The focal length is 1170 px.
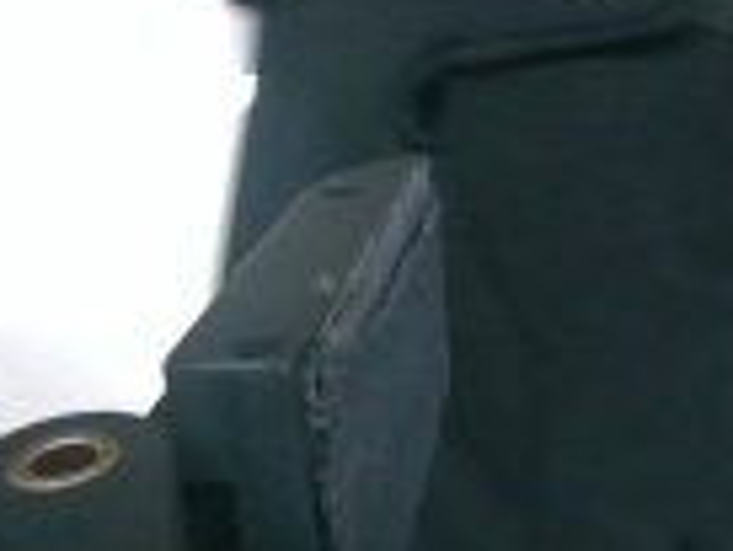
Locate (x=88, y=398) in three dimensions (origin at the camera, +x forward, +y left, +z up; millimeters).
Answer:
(224, 47, -22)

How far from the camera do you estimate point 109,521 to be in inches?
2.89

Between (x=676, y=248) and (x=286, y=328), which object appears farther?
(x=676, y=248)

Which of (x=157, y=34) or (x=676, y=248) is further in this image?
(x=157, y=34)

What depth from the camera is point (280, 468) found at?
80 millimetres

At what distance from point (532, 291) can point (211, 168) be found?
2.81 inches

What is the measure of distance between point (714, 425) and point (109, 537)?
0.13 meters

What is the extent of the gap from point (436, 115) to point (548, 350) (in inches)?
1.71

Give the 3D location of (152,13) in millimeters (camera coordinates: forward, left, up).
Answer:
(236, 38, 50)

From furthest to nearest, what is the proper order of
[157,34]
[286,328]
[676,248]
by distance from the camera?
1. [157,34]
2. [676,248]
3. [286,328]

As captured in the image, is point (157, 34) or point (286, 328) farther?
point (157, 34)

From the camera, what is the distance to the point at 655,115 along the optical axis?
0.632 feet

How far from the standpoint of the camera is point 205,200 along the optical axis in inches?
8.98

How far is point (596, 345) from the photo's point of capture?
0.610 ft

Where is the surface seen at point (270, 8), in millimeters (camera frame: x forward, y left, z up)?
(210, 15, 46)

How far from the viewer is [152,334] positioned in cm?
22.4

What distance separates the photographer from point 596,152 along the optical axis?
7.56 inches

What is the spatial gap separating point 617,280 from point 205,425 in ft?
0.39

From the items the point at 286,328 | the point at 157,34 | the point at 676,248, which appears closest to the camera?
the point at 286,328

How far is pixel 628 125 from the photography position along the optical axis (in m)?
0.19

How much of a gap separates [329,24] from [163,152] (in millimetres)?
45

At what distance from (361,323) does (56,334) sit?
0.15 meters

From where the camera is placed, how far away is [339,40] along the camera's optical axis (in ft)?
0.67
